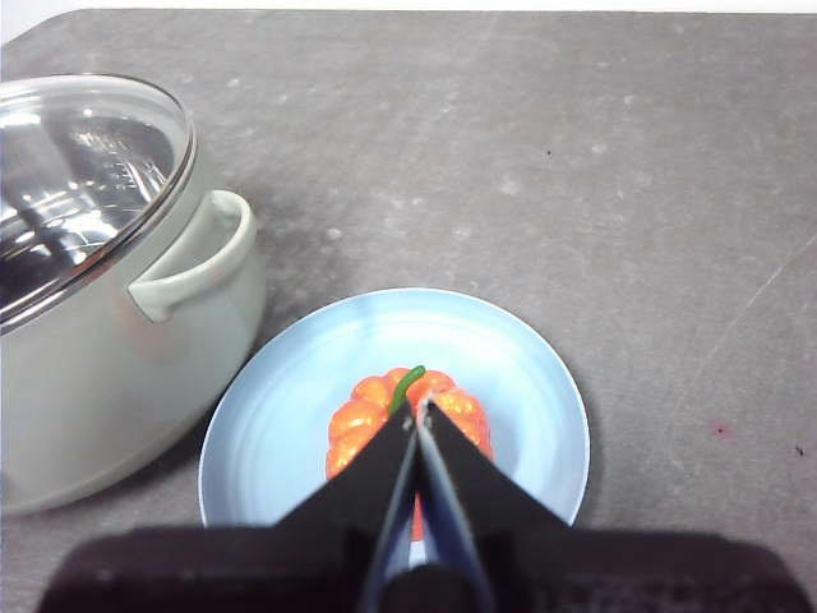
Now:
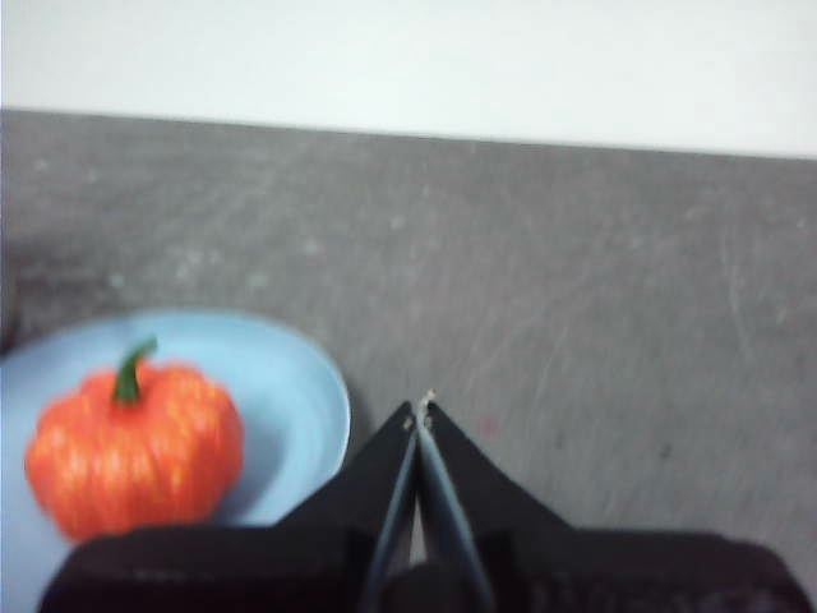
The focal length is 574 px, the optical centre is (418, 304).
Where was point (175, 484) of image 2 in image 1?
hidden
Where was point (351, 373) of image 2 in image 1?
[570, 353]
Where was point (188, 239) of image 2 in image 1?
[387, 179]
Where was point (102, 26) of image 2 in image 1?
out of view
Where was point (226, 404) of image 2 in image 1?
[480, 417]
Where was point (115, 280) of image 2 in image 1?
[333, 233]
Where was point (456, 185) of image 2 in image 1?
[664, 88]
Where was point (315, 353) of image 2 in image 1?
[541, 340]
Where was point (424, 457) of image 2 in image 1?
on the gripper
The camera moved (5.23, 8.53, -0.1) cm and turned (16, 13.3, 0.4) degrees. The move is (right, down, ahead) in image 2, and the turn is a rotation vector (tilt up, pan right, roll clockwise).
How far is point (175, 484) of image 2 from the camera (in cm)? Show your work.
Same point in image 1: hidden, so can't triangulate
Depth by eye ~ 22.1 cm
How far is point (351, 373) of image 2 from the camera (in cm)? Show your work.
Same point in image 1: (570, 353)
Lens distortion: small
With the camera's turn undone = (570, 353) rotated by (-16, -13.3, -0.4) degrees = (439, 518)
Disparity in y = 518 - 373 = 145 px
Pixels from centre = 518 - 304 = 214 px
Depth = (focal length * move down - pixels from centre * move ahead) / disparity = (574 * 8.53 - 214 * (-0.1)) / 145 = (4896.22 - (-21.4)) / 145 = 4917.62 / 145 = 33.9 cm
